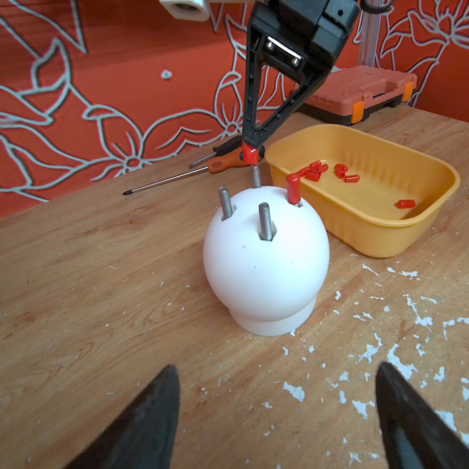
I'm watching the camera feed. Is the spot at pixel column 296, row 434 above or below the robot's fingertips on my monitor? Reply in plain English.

The spot at pixel column 296, row 434 appears below the robot's fingertips in the frame.

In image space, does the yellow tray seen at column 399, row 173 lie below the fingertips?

No.

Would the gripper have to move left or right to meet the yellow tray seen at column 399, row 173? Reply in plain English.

From what I can see, right.

